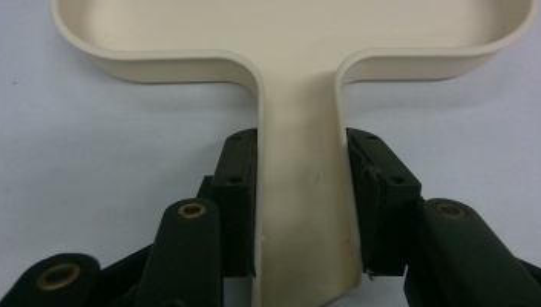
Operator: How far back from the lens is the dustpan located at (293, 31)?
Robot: around 5.1 in
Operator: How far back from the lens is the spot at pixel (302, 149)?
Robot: around 4.1 in
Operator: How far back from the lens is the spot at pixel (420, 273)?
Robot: around 2.7 in
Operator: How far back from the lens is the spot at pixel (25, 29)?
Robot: around 5.5 in
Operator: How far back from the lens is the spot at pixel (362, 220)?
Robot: around 3.2 in
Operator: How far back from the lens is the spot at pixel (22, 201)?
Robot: around 4.4 in
